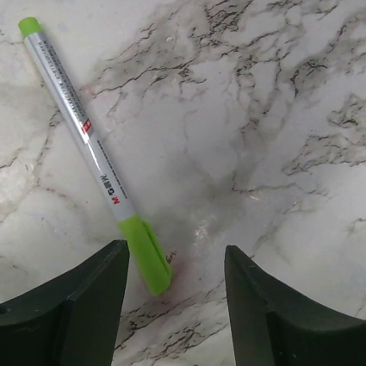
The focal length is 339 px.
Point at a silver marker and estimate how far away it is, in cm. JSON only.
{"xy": [86, 147], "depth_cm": 16.6}
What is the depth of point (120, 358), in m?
0.181
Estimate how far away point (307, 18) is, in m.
0.188
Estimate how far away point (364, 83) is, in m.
0.200
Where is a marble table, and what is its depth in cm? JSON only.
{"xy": [297, 130], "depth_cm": 19.3}
